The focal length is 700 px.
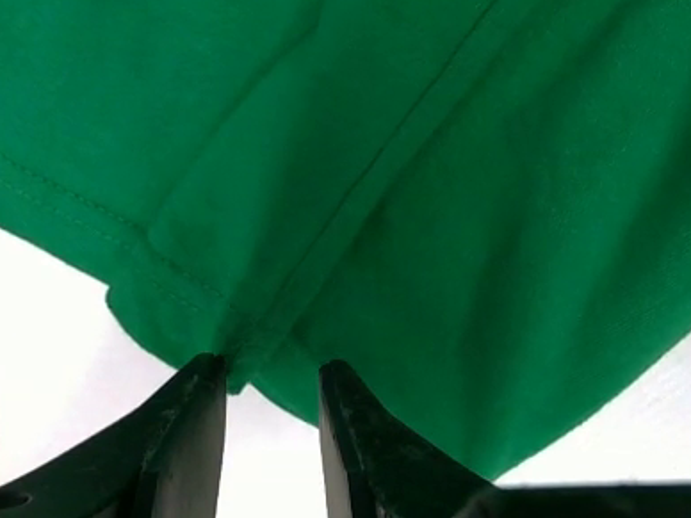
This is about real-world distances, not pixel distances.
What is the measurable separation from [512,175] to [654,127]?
0.083 feet

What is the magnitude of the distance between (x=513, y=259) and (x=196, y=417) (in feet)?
0.230

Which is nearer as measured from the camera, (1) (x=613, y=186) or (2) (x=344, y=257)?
(1) (x=613, y=186)

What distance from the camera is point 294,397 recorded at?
170 mm

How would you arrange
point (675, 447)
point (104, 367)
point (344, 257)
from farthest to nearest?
1. point (104, 367)
2. point (675, 447)
3. point (344, 257)

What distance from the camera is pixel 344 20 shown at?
12.4 cm

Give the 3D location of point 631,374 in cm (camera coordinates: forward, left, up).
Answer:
(14.1, -5.6, -2.3)

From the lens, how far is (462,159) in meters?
0.136

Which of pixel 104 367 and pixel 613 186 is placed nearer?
pixel 613 186

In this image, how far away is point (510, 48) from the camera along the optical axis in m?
0.124

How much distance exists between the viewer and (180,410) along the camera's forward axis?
10.5 cm

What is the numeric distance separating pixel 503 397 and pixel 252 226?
2.56 inches

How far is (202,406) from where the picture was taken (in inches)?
4.64

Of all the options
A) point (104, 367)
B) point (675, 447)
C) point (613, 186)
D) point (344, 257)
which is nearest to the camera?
point (613, 186)

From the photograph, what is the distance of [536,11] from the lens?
0.120 meters

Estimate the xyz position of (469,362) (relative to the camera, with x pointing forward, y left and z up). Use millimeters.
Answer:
(154, -27, -23)

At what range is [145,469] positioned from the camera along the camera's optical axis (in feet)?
0.273

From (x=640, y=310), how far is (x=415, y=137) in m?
0.053

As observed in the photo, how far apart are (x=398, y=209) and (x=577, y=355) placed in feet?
0.153

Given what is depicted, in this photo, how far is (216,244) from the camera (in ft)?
0.499

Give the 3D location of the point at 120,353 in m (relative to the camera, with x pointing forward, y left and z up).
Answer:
(0.189, 0.063, -0.026)

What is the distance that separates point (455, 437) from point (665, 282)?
0.058 m

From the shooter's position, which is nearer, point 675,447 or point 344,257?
point 344,257
